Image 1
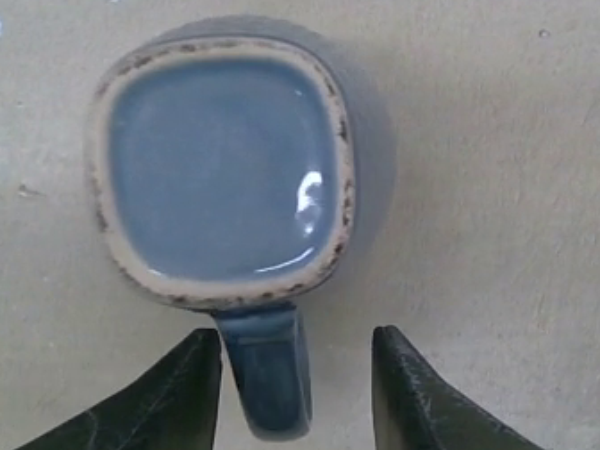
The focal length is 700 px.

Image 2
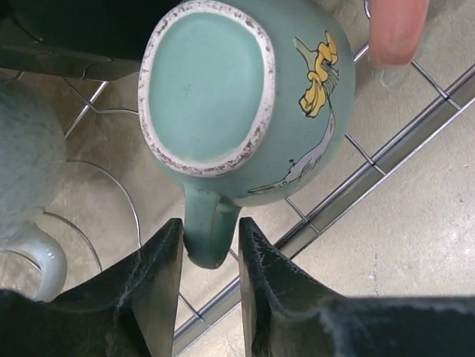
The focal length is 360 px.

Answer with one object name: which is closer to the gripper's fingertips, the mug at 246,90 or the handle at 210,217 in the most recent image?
the handle

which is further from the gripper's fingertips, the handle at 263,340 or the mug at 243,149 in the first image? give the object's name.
the mug

